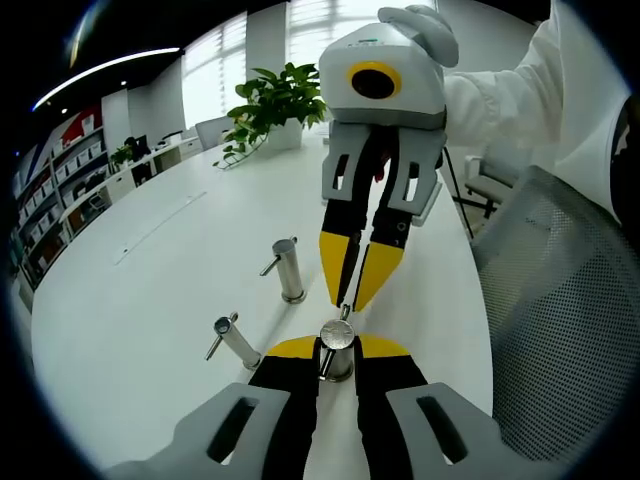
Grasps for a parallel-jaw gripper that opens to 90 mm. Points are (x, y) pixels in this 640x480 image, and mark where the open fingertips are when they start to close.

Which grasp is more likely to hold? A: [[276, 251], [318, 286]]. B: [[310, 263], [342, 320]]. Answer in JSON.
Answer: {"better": "A", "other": "slips"}

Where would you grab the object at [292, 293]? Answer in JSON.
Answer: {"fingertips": [[268, 258], [311, 287]]}

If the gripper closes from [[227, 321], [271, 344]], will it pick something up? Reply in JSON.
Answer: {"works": true}

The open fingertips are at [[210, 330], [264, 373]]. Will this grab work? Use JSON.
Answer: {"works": true}

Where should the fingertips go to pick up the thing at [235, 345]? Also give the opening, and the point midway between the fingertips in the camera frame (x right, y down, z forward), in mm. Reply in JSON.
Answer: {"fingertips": [[212, 333], [263, 368]], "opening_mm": 53, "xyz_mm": [-71, 77, 128]}

